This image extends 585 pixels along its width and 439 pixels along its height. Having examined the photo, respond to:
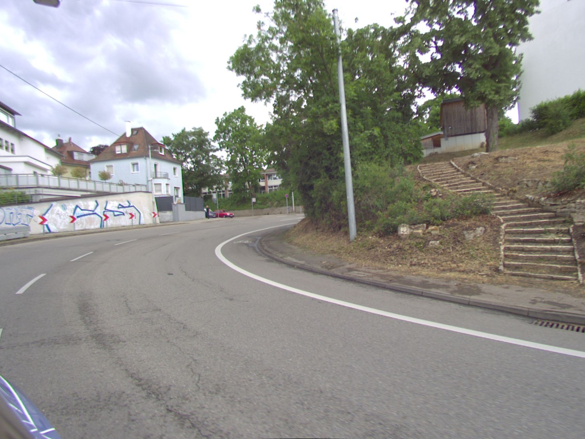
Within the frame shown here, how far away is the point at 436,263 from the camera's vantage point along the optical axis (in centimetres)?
978

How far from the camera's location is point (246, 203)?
2679 inches

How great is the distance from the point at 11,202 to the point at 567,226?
3181 centimetres

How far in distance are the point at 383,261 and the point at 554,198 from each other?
5.41 m

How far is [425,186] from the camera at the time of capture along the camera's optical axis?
49.8 ft

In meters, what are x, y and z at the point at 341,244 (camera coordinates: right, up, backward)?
(1.87, -0.90, -13.74)

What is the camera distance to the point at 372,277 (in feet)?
32.1

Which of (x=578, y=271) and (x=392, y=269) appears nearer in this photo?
(x=578, y=271)

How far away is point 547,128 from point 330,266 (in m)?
18.7

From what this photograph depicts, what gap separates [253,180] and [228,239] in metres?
40.5

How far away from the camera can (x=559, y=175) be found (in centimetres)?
1240

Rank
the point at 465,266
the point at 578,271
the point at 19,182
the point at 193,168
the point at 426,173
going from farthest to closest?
the point at 193,168 > the point at 19,182 > the point at 426,173 > the point at 465,266 > the point at 578,271

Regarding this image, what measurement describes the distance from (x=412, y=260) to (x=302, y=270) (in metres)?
3.37

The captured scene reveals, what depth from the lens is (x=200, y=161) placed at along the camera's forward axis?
72254 mm

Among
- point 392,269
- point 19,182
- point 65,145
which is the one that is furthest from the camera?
point 65,145

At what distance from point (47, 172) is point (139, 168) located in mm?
13928

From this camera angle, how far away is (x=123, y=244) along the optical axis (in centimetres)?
2146

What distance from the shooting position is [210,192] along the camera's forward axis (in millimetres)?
80034

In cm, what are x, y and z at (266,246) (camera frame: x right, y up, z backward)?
(-136, -135, -1918)

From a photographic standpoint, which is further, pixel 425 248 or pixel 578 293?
pixel 425 248

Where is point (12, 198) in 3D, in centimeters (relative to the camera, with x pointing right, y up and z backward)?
(-1974, 141, -2652)

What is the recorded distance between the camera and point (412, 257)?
1047 cm

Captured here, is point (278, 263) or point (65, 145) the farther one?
point (65, 145)
